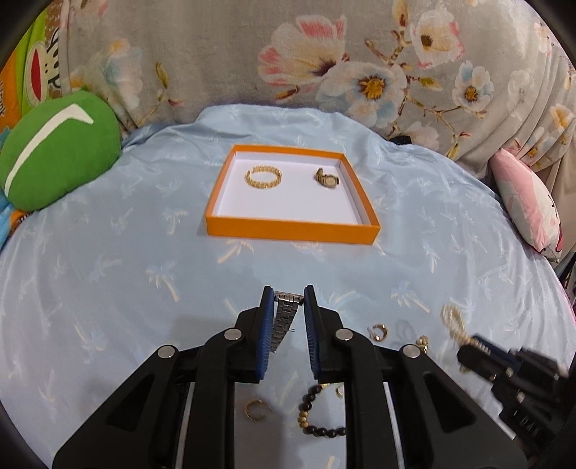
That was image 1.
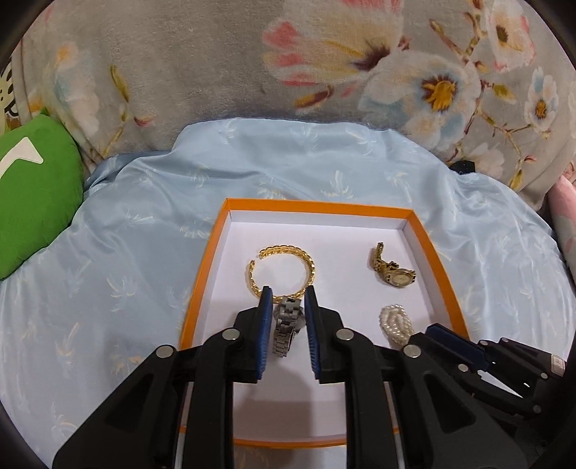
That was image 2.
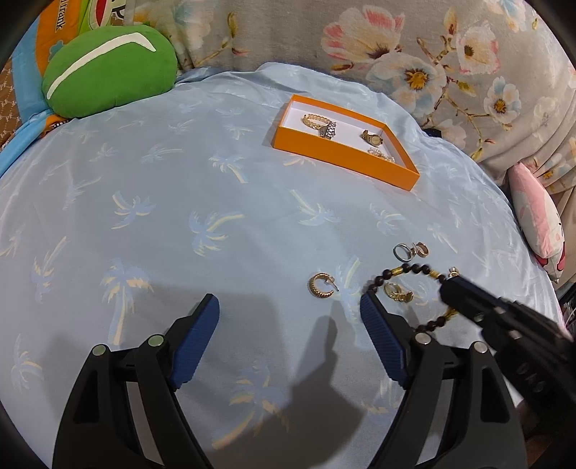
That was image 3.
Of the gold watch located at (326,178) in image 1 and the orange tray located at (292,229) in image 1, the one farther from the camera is the gold watch.
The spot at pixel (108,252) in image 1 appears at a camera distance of 20.5 centimetres.
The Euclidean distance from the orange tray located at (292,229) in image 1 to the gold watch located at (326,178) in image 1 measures 14.2 centimetres.
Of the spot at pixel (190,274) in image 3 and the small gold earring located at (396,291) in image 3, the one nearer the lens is the spot at pixel (190,274) in image 3.
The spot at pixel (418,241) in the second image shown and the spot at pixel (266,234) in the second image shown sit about 15.9 centimetres from each other.
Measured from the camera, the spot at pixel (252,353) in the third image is 10.7 centimetres away.
